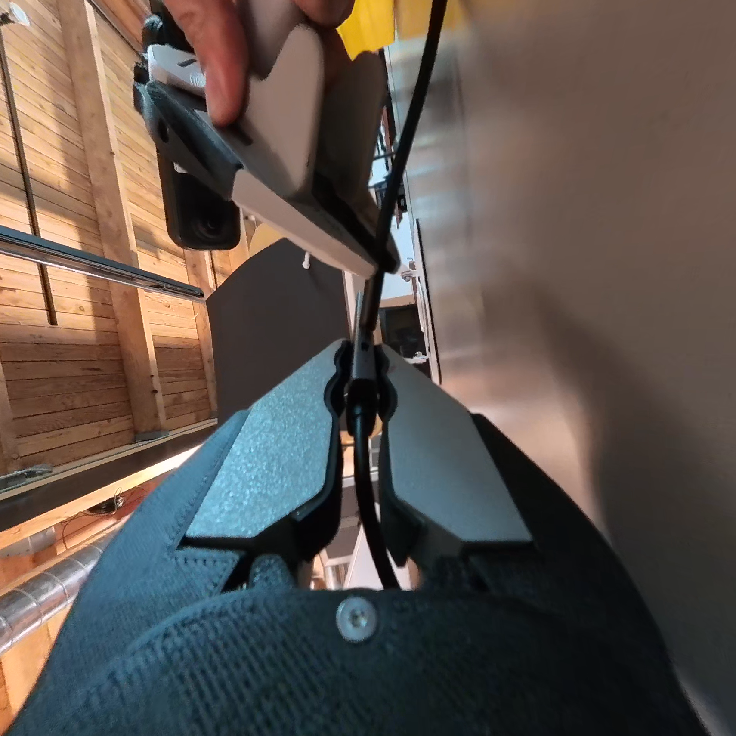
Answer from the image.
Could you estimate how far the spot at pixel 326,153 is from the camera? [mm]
148

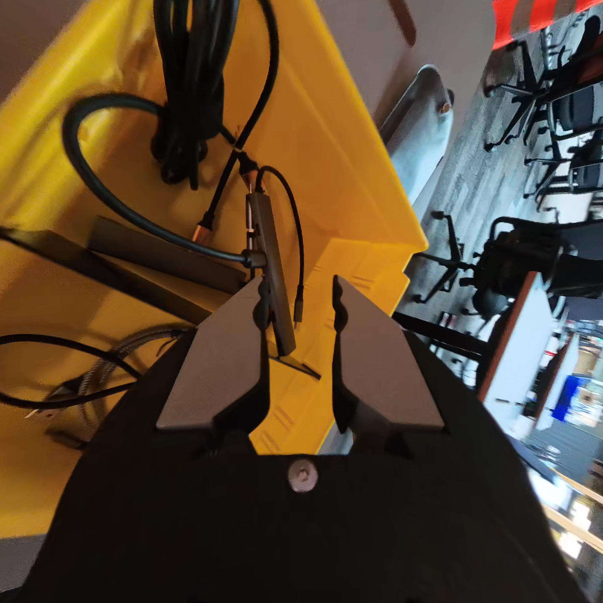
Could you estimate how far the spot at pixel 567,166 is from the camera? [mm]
3122

